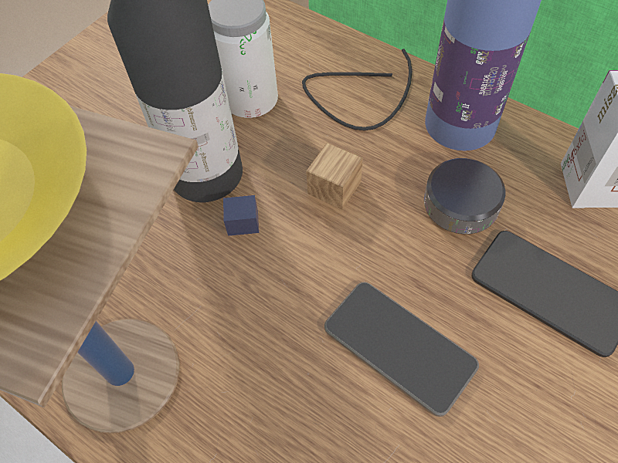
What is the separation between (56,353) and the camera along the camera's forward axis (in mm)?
283

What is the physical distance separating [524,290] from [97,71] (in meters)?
0.616

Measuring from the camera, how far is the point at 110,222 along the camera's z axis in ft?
1.054

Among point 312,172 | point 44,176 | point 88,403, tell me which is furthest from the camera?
point 312,172

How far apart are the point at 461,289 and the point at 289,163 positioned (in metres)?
0.252

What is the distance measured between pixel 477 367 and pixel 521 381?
0.044m

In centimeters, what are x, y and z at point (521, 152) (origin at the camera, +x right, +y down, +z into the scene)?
(25.5, -9.5, 72.0)

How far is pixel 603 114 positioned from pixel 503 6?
15.3 cm

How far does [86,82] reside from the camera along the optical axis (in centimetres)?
80.9

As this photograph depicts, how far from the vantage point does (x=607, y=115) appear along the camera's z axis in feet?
1.924

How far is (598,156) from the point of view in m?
0.608

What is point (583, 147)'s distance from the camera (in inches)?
25.30

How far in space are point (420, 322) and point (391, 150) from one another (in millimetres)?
228

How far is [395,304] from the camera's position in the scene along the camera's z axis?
61.3 cm

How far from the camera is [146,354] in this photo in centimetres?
59.5

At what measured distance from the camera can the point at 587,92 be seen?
3.584ft

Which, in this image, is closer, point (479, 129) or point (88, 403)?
point (88, 403)

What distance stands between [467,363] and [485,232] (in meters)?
0.158

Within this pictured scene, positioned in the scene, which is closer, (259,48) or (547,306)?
(547,306)

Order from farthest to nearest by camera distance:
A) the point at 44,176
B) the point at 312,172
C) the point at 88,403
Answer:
the point at 312,172 > the point at 88,403 > the point at 44,176

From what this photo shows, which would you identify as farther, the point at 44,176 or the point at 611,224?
the point at 611,224

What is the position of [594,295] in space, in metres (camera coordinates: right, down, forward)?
(0.290, 0.066, 0.610)

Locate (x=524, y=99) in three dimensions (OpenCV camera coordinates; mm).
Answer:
(428, -263, 1189)
